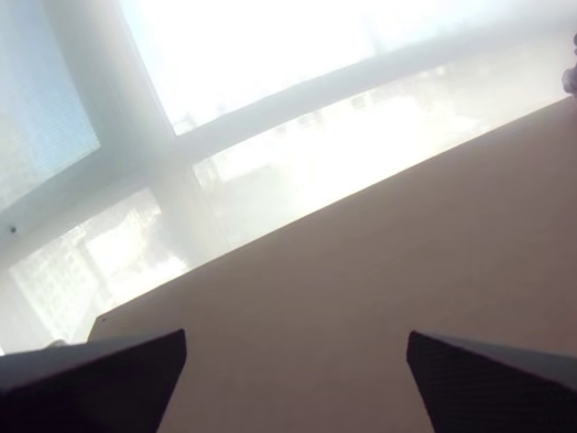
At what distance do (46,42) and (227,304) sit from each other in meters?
0.588

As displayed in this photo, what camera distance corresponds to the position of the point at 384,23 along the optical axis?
26.07 inches

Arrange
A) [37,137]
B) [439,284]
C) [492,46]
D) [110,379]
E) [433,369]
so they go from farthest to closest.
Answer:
[492,46] > [37,137] > [439,284] > [433,369] > [110,379]

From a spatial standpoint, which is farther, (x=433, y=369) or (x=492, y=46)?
(x=492, y=46)

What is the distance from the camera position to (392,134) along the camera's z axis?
2.370 ft

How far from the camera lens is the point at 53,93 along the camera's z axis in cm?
56.8

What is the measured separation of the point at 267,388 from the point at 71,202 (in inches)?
22.12

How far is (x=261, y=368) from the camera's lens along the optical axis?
0.865ft

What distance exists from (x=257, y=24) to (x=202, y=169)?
280mm

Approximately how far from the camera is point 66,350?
2.54 inches

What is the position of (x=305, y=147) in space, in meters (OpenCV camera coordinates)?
(0.031, -0.128, 0.694)

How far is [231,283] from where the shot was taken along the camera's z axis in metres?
0.404

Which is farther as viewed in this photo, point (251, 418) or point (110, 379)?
point (251, 418)

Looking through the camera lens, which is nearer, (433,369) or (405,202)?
(433,369)

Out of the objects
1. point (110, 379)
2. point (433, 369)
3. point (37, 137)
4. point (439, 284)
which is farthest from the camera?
point (37, 137)

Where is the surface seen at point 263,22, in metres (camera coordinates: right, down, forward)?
(-0.045, -0.349, 0.620)

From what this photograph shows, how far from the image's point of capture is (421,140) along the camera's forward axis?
0.739 m

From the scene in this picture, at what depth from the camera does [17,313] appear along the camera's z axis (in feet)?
2.109

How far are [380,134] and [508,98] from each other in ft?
1.184

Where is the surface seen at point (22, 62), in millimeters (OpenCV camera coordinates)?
(-492, -297, 537)

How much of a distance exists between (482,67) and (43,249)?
996 millimetres

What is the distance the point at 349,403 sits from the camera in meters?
0.205

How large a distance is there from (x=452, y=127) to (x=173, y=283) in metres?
0.634
